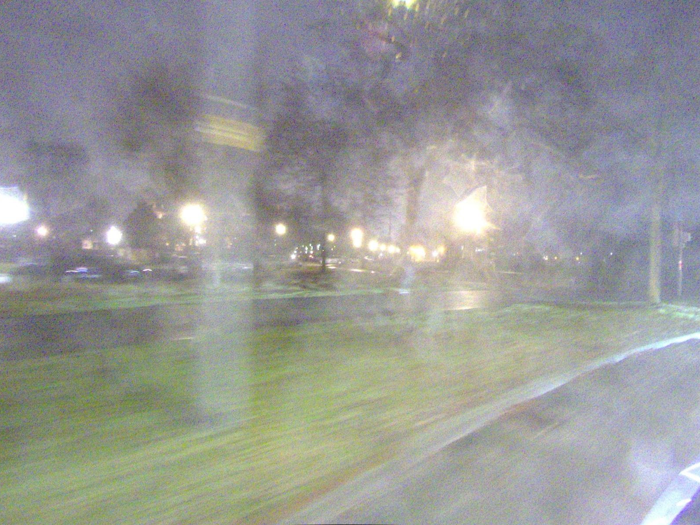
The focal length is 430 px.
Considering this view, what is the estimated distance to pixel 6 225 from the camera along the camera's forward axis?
103 feet

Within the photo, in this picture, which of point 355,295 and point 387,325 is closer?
point 387,325

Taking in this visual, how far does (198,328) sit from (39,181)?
68.9 meters

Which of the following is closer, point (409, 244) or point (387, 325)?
point (387, 325)

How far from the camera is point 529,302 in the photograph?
13690 mm

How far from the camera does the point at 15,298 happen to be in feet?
35.6

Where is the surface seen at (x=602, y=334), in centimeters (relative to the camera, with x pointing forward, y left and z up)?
(826, -477, -132)

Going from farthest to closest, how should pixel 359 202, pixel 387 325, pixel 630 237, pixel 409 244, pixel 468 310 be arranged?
pixel 630 237
pixel 359 202
pixel 409 244
pixel 468 310
pixel 387 325

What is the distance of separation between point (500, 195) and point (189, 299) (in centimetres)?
1447

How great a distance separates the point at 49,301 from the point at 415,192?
1507cm

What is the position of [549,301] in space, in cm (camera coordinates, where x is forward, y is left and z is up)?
(1396, -639, -121)

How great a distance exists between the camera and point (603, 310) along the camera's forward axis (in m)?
11.9

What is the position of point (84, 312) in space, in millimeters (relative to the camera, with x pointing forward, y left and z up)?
(9076, 5566, -1003)

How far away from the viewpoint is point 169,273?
27.0 metres

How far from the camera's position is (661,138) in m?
11.3

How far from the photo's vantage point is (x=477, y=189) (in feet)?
69.6

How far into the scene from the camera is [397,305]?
12032mm

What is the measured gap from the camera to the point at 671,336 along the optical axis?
820 cm

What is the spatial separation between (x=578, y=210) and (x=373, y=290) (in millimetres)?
52344

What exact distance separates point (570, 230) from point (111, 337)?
61.8 metres

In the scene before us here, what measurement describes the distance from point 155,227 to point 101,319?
6.27 m

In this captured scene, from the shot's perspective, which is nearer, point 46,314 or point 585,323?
point 46,314

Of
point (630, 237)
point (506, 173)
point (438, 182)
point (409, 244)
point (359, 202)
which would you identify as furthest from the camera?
point (630, 237)
